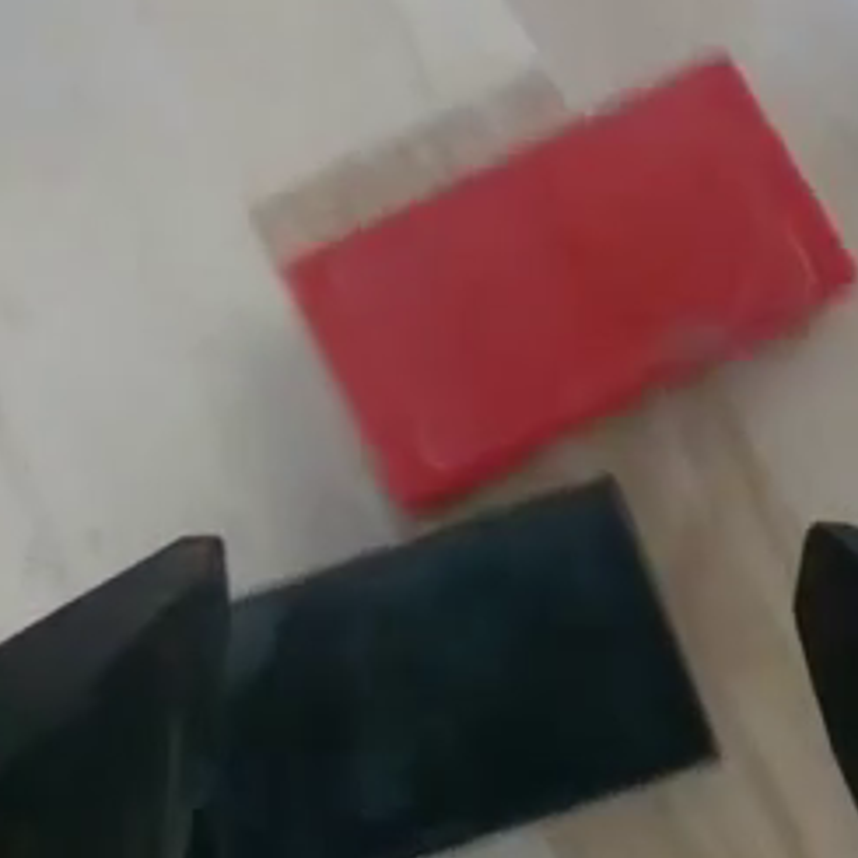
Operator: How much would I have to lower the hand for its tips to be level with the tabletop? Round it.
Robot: 0.04 metres.
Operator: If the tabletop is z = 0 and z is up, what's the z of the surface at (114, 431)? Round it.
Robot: 0.00 metres.
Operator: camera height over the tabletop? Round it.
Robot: 0.15 metres.
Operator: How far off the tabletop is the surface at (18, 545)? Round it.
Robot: 0.00 metres.
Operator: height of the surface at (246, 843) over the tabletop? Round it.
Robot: 0.02 metres.
